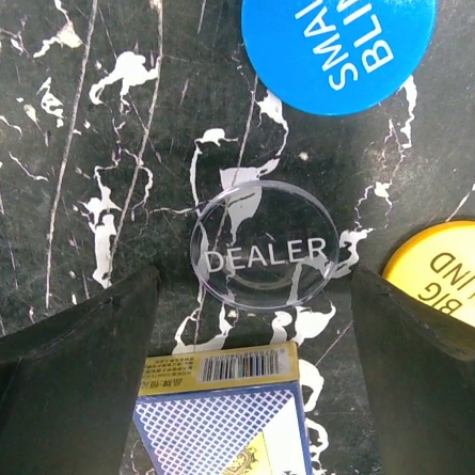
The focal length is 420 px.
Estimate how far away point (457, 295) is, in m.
0.150
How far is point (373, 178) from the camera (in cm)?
13.4
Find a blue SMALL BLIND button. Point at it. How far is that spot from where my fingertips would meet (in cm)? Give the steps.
Where the fingertips would meet: pixel (252, 278), depth ≈ 14.9 cm
Blue SMALL BLIND button: pixel (337, 32), depth ≈ 10.8 cm
Forward = object depth - fingertip depth = 10.8 - 14.9 = -4.1 cm
Right of the fingertips ≈ 2.3 cm
Down from the fingertips ≈ -6.9 cm
Straight-line distance = √(forward² + right² + down²) = √((-4.1)² + 2.3² + (-6.9)²) = 8.3 cm
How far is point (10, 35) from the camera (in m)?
0.114
